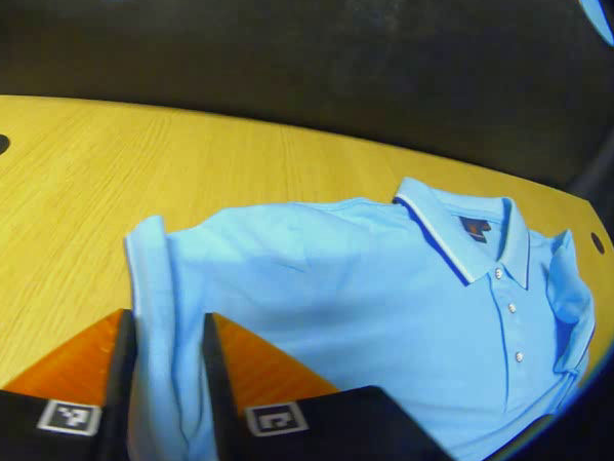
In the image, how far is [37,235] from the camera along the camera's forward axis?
0.127 meters

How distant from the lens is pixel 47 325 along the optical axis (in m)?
0.103

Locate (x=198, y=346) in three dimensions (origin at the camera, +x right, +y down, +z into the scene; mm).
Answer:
(-43, 60, 133)

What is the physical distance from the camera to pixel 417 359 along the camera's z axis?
0.170 meters

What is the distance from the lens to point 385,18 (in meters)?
0.234

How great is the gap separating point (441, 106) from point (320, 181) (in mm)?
183

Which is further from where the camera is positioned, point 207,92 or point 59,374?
point 207,92

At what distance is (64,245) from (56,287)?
1.15 inches

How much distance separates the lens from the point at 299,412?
0.078m

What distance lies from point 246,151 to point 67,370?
0.723 feet

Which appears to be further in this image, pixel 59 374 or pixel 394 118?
pixel 394 118

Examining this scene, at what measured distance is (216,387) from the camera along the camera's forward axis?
9.4 cm

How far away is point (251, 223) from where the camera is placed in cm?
19.5

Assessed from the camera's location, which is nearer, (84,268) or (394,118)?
(84,268)

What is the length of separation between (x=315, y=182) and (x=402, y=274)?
0.103m

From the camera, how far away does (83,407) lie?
0.060 metres

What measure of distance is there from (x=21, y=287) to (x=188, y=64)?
0.804 feet

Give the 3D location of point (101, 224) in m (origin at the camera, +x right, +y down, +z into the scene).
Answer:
(-0.110, -0.002, 0.152)

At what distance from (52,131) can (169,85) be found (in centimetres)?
12.0

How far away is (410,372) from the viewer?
16.3cm

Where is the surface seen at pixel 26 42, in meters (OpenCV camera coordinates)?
(-0.244, -0.203, 0.171)

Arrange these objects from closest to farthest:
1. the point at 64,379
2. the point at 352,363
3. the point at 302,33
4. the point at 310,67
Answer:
the point at 64,379, the point at 352,363, the point at 302,33, the point at 310,67

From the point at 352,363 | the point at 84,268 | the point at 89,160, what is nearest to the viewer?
the point at 84,268
